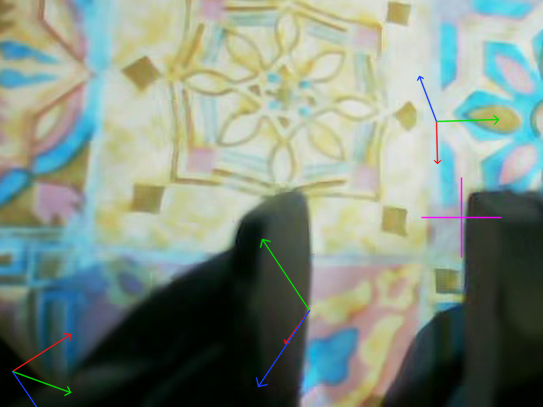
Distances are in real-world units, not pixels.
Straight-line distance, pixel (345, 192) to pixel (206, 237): 40 millimetres.
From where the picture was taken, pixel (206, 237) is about 188 millimetres away.
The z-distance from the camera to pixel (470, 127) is 211 millimetres.
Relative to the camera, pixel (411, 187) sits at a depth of 202 millimetres.
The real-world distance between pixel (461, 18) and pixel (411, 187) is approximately 61 millimetres.
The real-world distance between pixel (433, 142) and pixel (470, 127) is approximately 14 millimetres.
